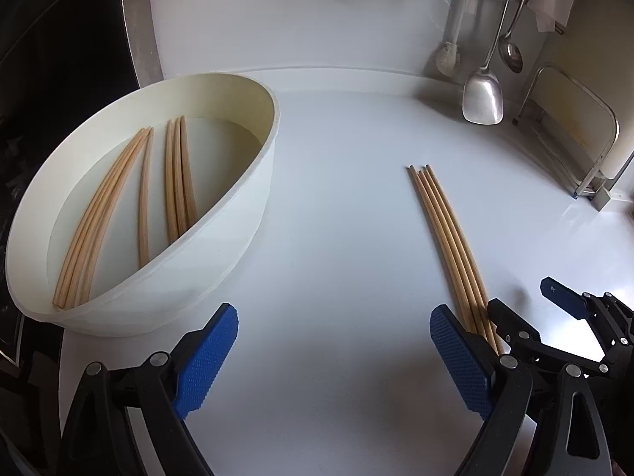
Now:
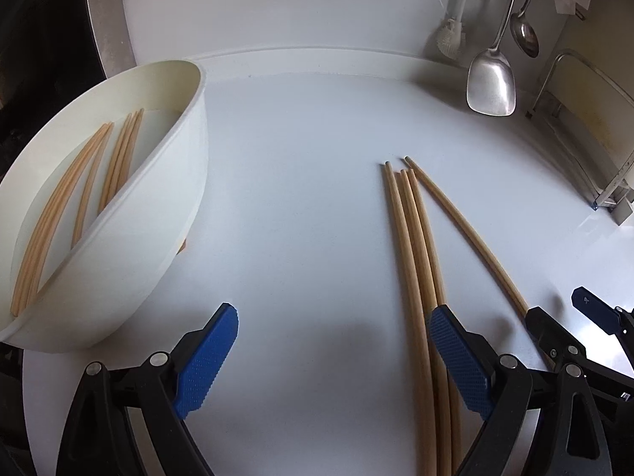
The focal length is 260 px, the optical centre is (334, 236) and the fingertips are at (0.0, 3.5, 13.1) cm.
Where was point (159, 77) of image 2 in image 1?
[205, 88]
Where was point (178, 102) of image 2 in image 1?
[226, 112]
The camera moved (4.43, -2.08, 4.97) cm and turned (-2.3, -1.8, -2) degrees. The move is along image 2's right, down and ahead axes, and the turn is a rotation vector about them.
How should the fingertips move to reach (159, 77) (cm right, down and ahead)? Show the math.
Match in image 1: (205, 88)
Lens distortion: too large to triangulate
Estimated depth ~ 18.2 cm
Right of the camera ~ -17.8 cm
Down from the camera ~ -16.0 cm
Offset = (right, down, depth) - fingertips = (-17.8, -16.0, 18.2) - (0.0, 3.5, 13.1) = (-17.8, -19.5, 5.1) cm
Between the fingers? no
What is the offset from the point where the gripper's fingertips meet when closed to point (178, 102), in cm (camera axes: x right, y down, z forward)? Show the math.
Match in image 1: (226, 112)
Lens distortion: too large to triangulate
Estimated depth ~ 19.8 cm
Right of the camera ~ -15.4 cm
Down from the camera ~ -13.2 cm
Offset = (right, down, depth) - fingertips = (-15.4, -13.2, 19.8) - (0.0, 3.5, 13.1) = (-15.4, -16.7, 6.7) cm
Between the fingers? no
